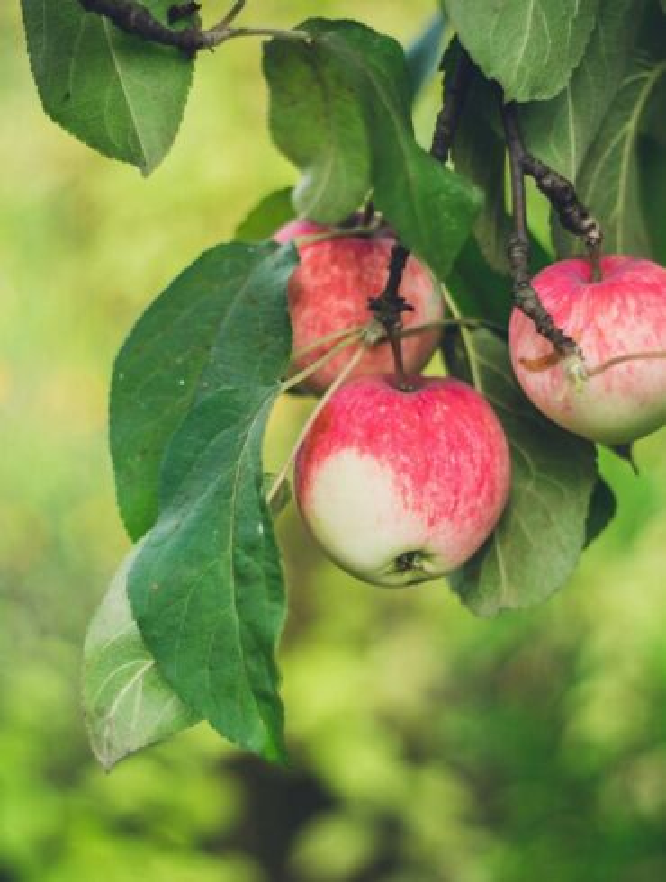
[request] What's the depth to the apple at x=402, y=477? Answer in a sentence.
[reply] The camera sees the apple at x=402, y=477 at a depth of 70.0 cm.
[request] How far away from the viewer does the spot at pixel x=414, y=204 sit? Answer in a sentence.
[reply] From the lens, the spot at pixel x=414, y=204 is about 62.8 cm away.
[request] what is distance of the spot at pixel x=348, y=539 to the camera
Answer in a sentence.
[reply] The spot at pixel x=348, y=539 is at a depth of 70.3 cm.
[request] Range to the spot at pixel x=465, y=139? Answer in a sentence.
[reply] The camera is separated from the spot at pixel x=465, y=139 by 73.3 cm.
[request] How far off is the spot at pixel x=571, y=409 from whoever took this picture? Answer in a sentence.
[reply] The z-distance from the camera to the spot at pixel x=571, y=409 is 67.7 cm.
